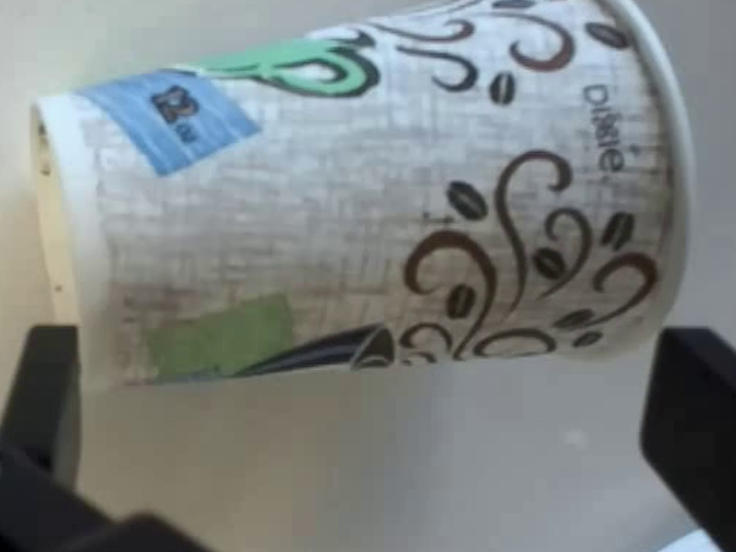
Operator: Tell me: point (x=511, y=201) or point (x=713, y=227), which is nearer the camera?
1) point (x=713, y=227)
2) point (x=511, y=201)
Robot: 2
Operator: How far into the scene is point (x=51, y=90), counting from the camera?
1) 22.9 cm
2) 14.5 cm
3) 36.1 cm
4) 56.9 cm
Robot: 1
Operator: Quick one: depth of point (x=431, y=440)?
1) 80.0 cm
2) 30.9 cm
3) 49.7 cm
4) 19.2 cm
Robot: 2
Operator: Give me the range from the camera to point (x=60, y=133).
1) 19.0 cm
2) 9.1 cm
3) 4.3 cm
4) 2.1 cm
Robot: 1
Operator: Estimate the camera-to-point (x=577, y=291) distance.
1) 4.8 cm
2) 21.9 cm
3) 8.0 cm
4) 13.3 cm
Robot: 2
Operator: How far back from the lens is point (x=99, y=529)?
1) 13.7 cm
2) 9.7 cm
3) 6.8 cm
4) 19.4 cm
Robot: 2
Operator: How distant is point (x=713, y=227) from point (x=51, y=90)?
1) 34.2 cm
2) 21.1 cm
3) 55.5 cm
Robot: 2
